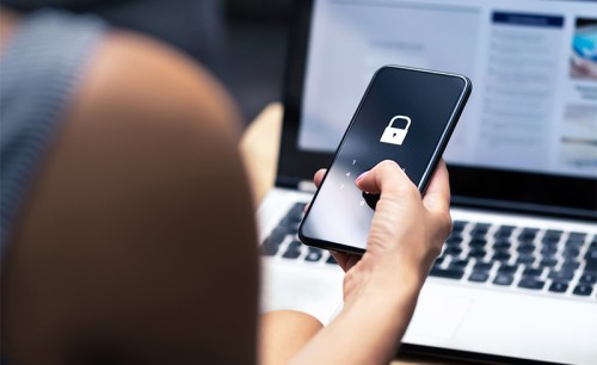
Along the camera's viewing axis, the trackpad is 5.4 feet out.
